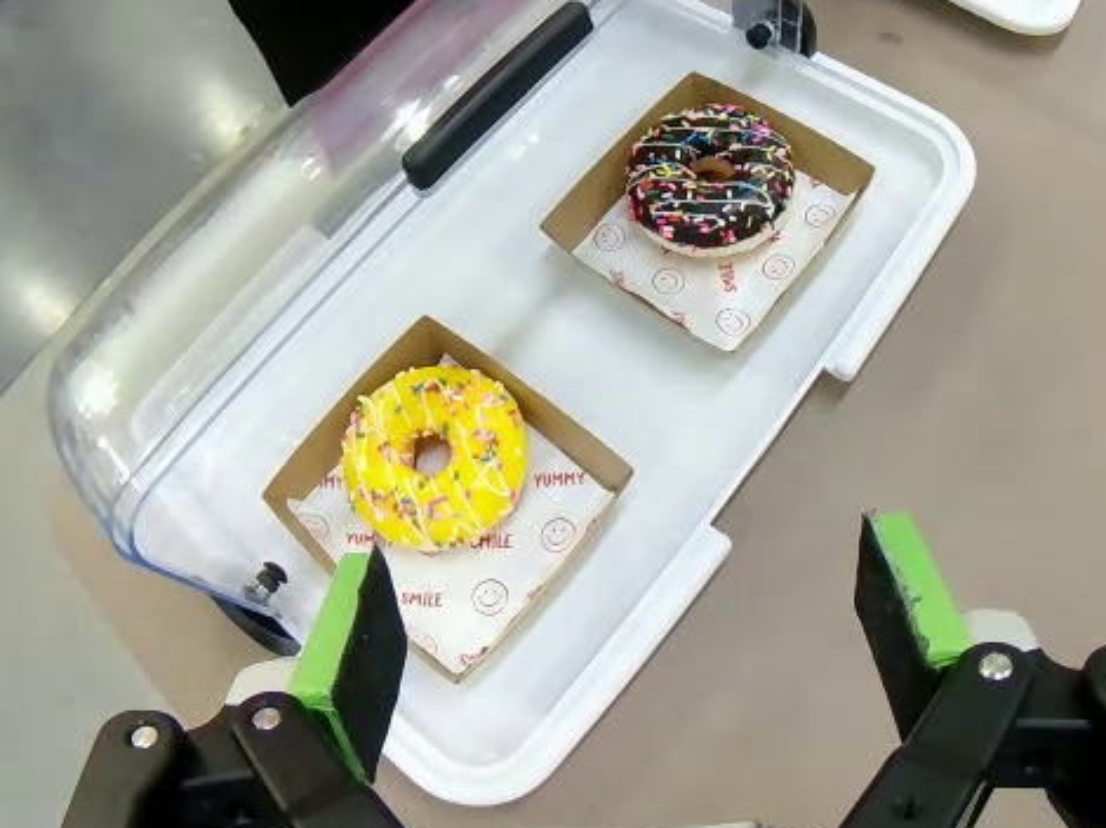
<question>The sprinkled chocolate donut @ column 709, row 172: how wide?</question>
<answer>~91mm</answer>
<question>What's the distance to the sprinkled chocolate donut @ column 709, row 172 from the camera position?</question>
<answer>~456mm</answer>
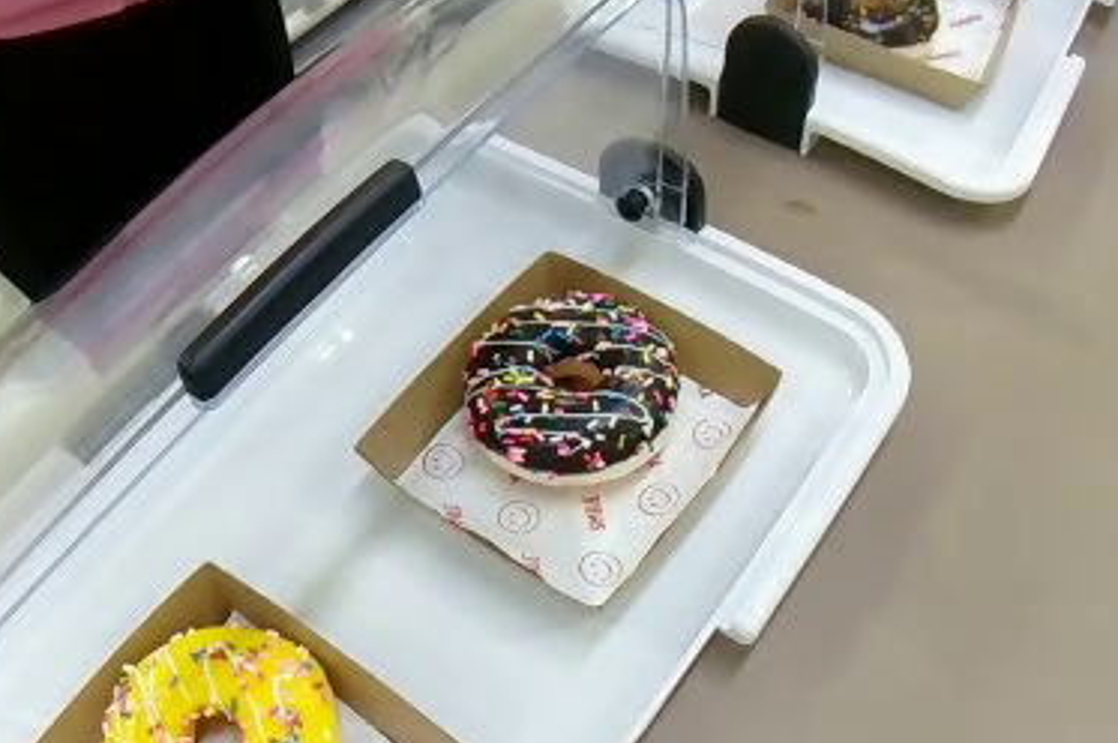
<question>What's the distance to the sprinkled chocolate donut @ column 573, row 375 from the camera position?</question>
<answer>~456mm</answer>
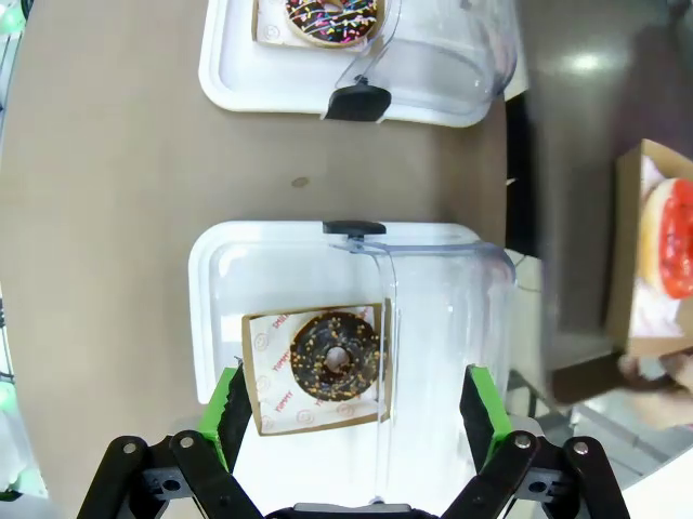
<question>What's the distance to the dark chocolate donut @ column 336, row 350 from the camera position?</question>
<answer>~382mm</answer>
